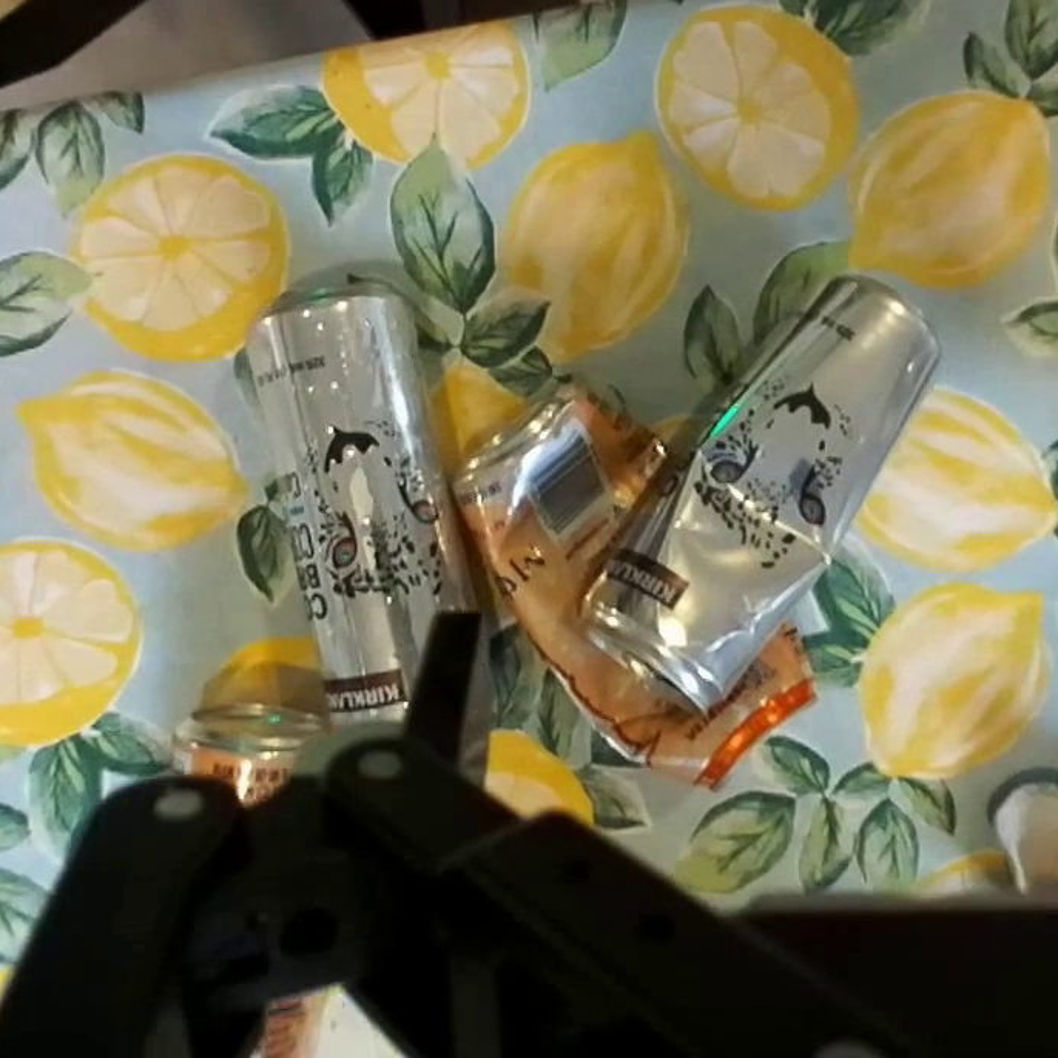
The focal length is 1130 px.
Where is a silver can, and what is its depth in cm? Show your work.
Pixel: (737, 528)
Edges: (635, 667), (905, 302)
Apparent size = √((905 − 635)² + (667 − 302)²) = 454 px
Actual size ≈ 15.0 cm
Distance from the camera = focal length × actual size ÷ apparent size = 1130 × 15.0 ÷ 454 = 37.3 cm
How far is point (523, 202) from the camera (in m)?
0.428
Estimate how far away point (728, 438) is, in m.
0.368
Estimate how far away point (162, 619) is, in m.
0.418
